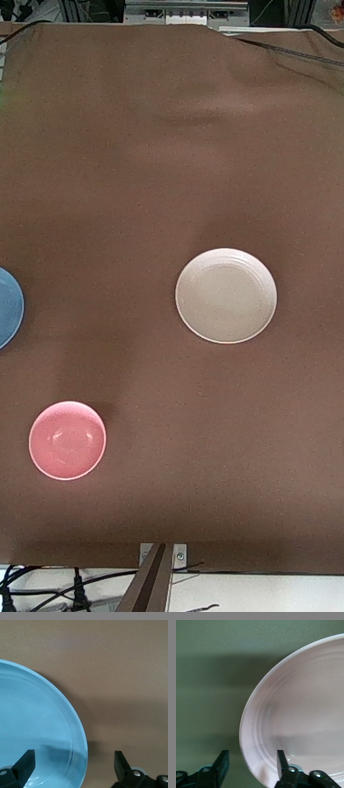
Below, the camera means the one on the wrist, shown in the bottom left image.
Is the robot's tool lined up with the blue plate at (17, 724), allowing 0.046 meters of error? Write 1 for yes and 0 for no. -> 0
